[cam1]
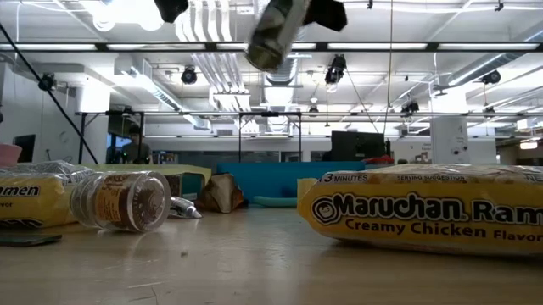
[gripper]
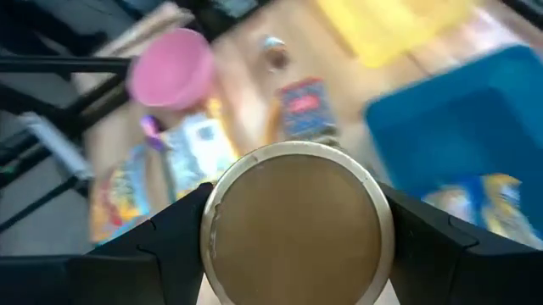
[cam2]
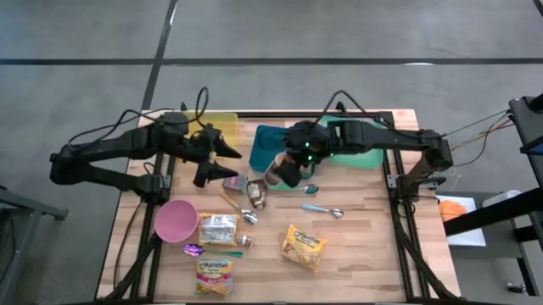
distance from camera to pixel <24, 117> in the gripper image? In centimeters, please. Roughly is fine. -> Approximately 49 cm
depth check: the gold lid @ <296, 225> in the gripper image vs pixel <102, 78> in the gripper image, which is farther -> Pixel <102, 78> in the gripper image
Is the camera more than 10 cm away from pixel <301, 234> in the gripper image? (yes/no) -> No
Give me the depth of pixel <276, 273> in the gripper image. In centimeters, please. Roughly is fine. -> Approximately 8 cm
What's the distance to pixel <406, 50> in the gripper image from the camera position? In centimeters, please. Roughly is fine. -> Approximately 41 cm
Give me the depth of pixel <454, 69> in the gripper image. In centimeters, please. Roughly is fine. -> Approximately 31 cm
